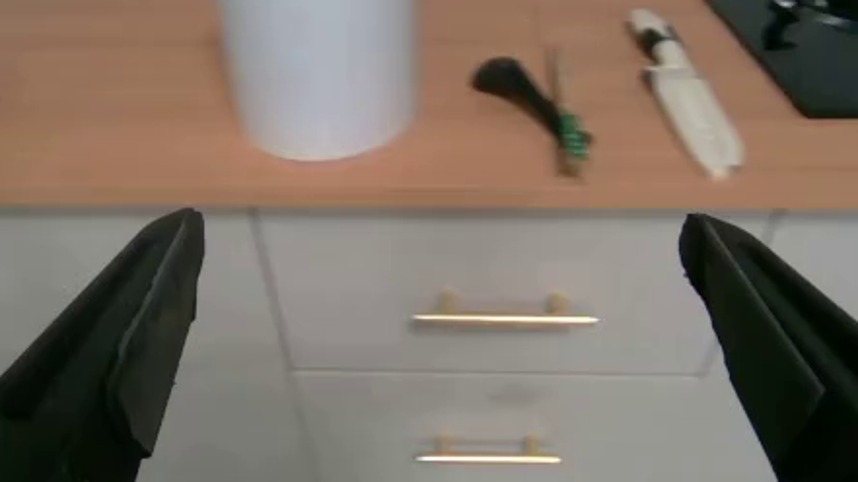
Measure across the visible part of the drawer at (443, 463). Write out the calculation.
True size: about 36.6 cm
Edge pixels: (318, 461), (656, 467)
Apparent size = sqrt((656 - 318)^2 + (467 - 461)^2) = 338 px
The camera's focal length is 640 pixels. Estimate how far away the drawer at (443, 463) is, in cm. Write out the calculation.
Depth = focal length * true size / apparent size = 640 * 36.6 / 338 = 69.3 cm
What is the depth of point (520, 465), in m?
0.689
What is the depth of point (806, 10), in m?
0.604
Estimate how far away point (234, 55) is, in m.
0.435
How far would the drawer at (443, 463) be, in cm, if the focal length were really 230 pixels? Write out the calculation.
Depth = focal length * true size / apparent size = 230 * 36.6 / 338 = 24.9 cm
